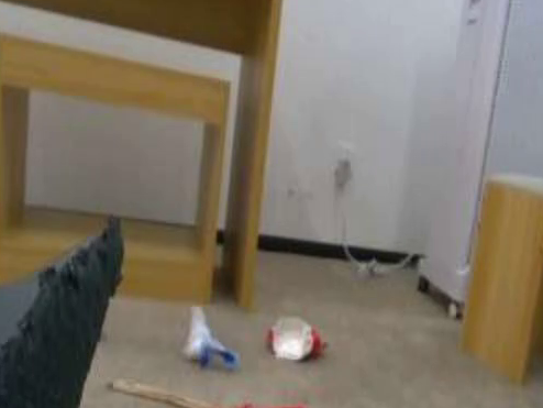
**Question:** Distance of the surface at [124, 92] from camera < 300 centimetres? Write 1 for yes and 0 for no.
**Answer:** 1

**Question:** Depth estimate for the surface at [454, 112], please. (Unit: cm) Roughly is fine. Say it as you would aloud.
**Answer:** One hundred eighty-nine centimetres.

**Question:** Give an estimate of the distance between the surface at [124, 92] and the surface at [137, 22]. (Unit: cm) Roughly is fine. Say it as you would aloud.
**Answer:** Thirty-five centimetres.

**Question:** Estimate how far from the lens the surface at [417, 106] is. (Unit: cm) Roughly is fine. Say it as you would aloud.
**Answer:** Two hundred twenty-seven centimetres.

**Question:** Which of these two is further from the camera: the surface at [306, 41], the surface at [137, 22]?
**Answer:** The surface at [306, 41].

